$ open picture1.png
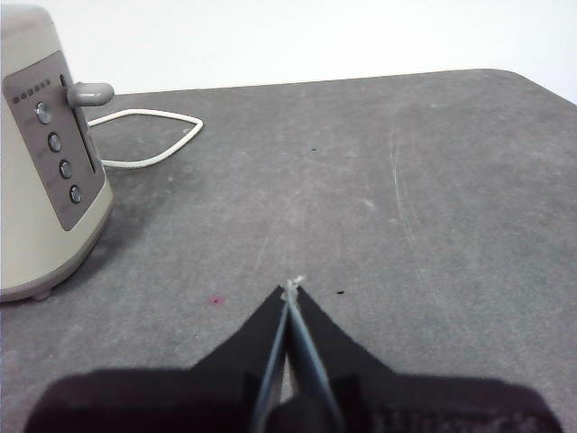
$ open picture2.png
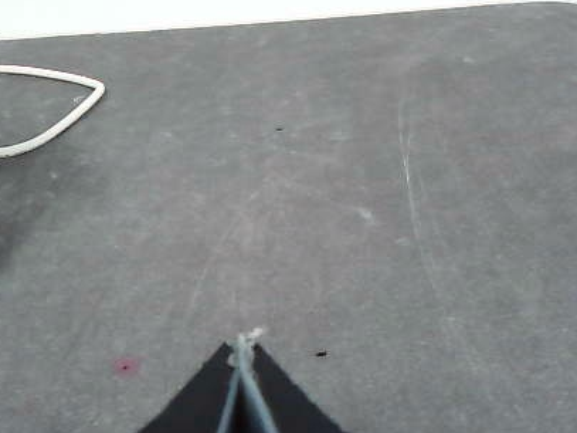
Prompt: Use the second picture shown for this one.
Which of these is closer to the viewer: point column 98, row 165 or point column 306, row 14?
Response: point column 98, row 165

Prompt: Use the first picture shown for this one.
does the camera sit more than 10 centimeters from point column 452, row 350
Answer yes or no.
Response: Yes.

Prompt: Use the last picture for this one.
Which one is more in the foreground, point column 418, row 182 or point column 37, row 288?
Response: point column 37, row 288

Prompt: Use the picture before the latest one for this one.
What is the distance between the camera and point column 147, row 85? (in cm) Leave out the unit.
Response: 72.3

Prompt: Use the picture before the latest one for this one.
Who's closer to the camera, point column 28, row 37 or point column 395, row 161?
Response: point column 28, row 37

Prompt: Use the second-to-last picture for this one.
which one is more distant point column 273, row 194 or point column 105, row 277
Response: point column 273, row 194

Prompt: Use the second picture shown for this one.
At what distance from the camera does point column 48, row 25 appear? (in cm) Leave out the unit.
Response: 71.4

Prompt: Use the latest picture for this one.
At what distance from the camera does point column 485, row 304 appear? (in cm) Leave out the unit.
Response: 32.2

